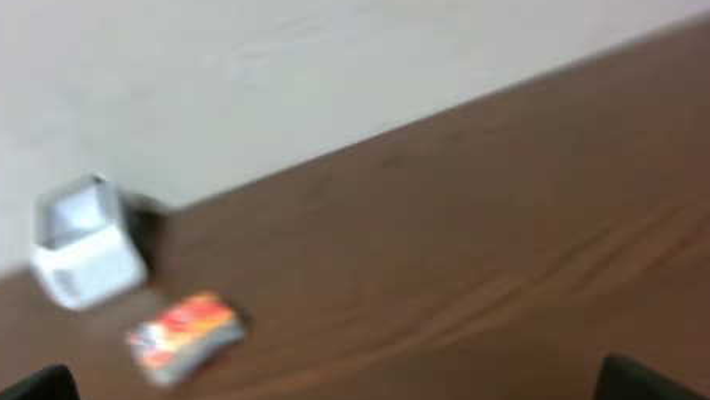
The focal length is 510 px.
How far off is the point at (641,358) from whoever took this picture? Use a full sentence.
The point at (641,358) is at a depth of 26.8 cm.
Need depth of the point at (112,293) from the camera. Use a full sentence.
The point at (112,293) appears at a camera distance of 47.9 cm.
how far is it the point at (151,164) to the point at (641,358)
Use a full sentence.
The vector from the point at (151,164) to the point at (641,358) has a length of 51.7 cm.
Can you estimate how far the point at (370,51) is from the point at (699,169)? Use a full sentence.
Taking depth into account, the point at (699,169) and the point at (370,51) are 32.9 cm apart.
the depth at the point at (699,169)? Use a full sentence.
In camera coordinates, the point at (699,169) has a depth of 38.4 cm.
For this image, is the point at (151,164) less than 40 cm away from the camera?
no
From the viewpoint of this shot, is the point at (702,84) under 21 cm away?
no
